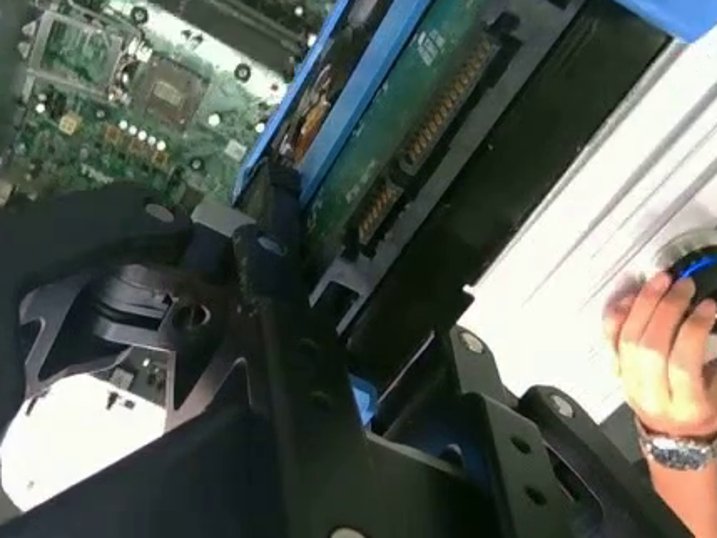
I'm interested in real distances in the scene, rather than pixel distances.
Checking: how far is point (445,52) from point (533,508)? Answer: ~7.6 cm
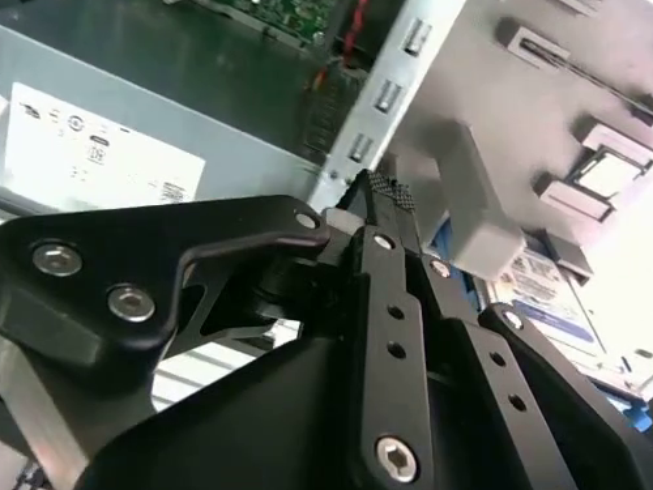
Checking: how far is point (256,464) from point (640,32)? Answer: ~35.9 cm
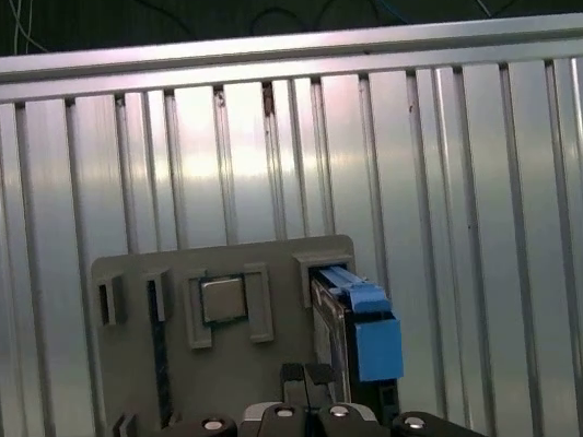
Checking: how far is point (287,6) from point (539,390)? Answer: ~113.2 cm
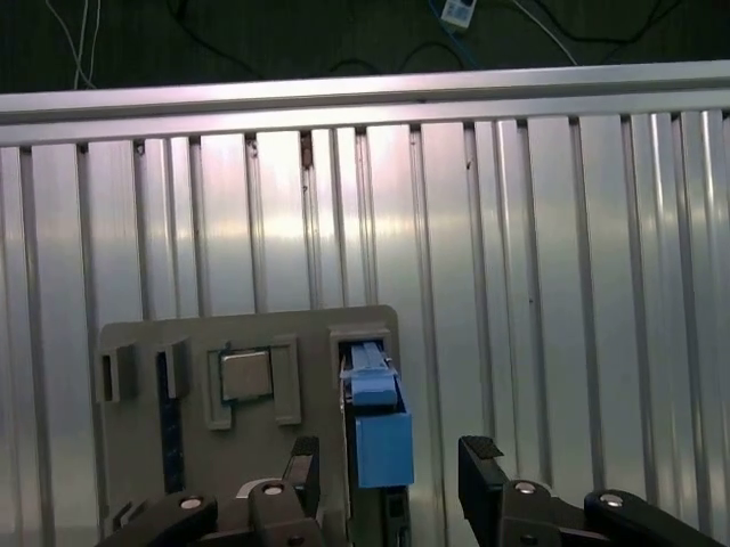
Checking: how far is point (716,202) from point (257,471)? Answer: ~39.5 cm
